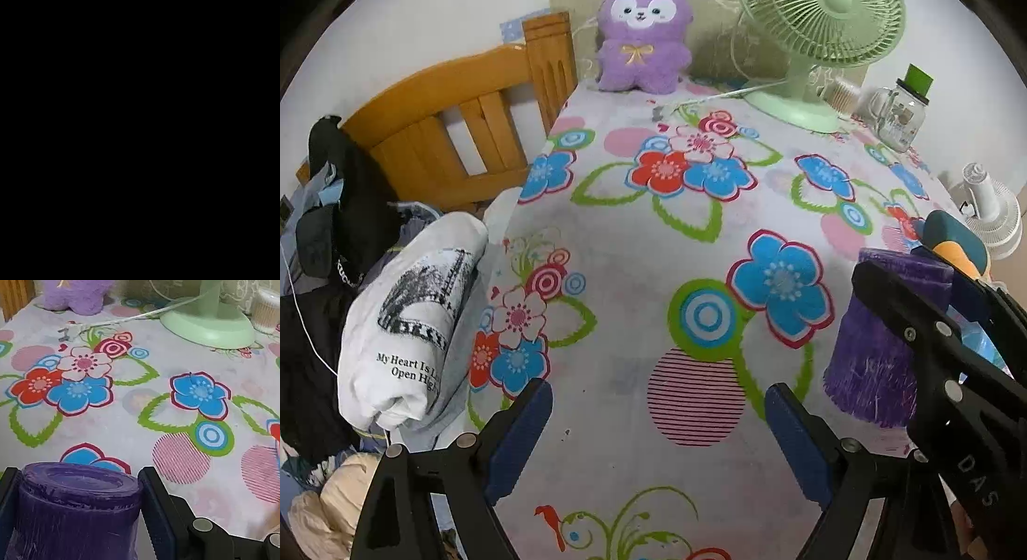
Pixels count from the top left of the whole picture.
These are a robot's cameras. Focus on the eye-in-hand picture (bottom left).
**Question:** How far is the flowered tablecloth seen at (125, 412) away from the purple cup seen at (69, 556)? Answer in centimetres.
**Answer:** They're about 20.0 centimetres apart.

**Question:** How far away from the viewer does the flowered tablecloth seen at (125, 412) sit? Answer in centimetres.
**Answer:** The flowered tablecloth seen at (125, 412) sits about 27.3 centimetres away.

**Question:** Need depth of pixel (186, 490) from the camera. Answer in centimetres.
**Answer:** It's about 21.6 centimetres away.

